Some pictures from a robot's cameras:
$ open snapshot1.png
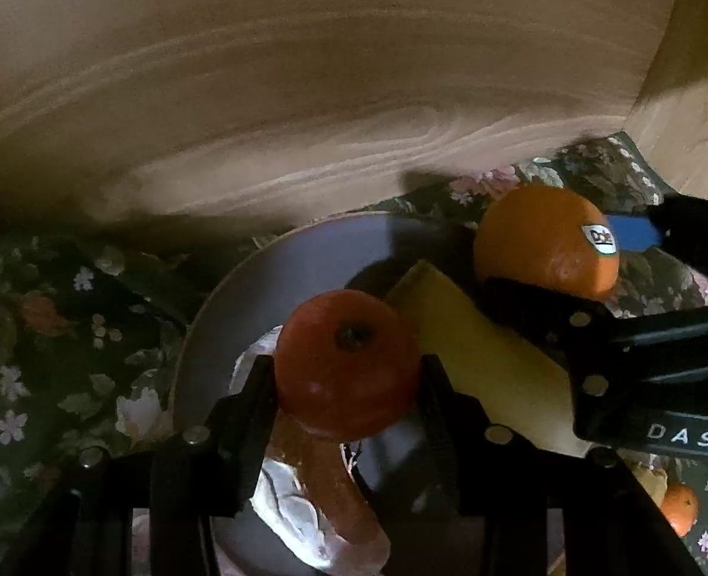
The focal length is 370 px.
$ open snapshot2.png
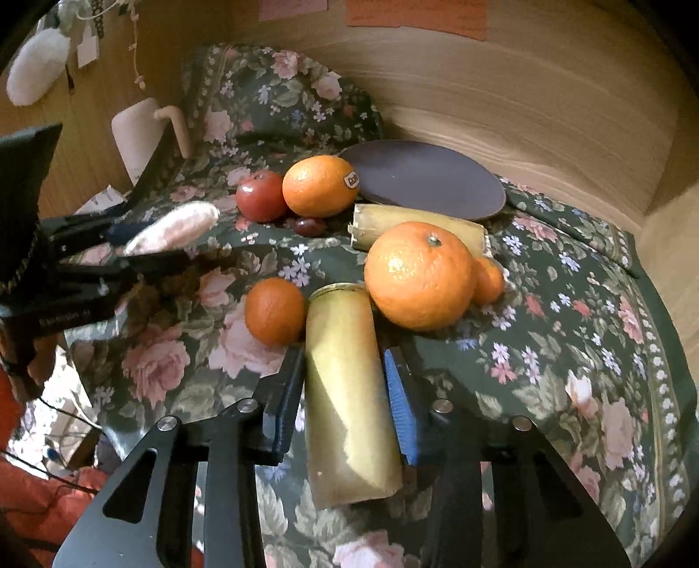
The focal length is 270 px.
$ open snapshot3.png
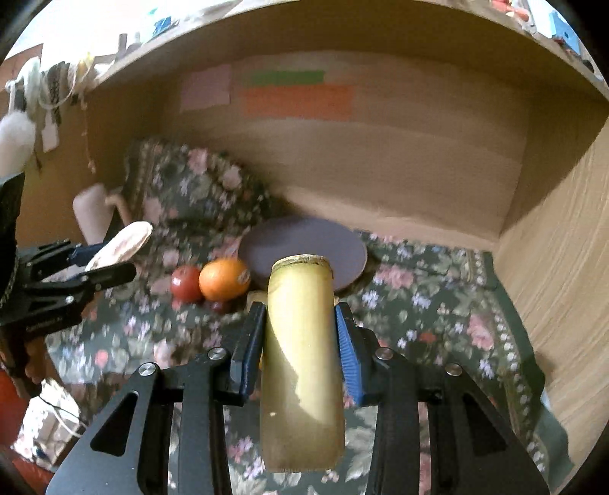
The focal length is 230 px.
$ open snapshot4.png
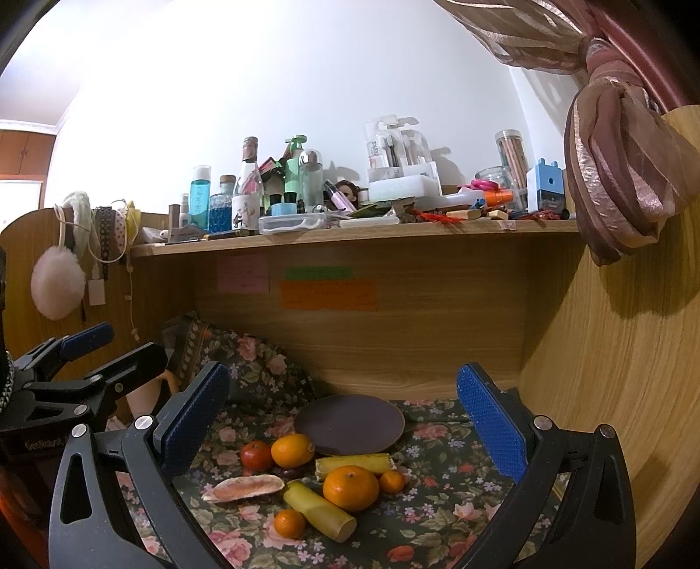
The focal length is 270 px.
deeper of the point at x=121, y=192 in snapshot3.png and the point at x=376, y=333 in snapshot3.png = the point at x=121, y=192 in snapshot3.png
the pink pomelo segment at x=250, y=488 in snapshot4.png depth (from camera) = 26 cm
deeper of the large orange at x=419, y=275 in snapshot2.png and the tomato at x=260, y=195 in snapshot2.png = the tomato
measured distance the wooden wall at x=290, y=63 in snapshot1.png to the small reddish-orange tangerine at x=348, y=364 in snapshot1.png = 13 cm
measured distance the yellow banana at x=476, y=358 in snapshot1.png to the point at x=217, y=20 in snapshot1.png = 16 cm
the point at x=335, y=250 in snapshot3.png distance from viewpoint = 36 cm
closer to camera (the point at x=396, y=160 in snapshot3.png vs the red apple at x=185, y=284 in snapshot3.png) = the red apple at x=185, y=284 in snapshot3.png
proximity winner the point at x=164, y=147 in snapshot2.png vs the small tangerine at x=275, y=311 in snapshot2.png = the small tangerine at x=275, y=311 in snapshot2.png
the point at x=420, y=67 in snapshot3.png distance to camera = 24 cm
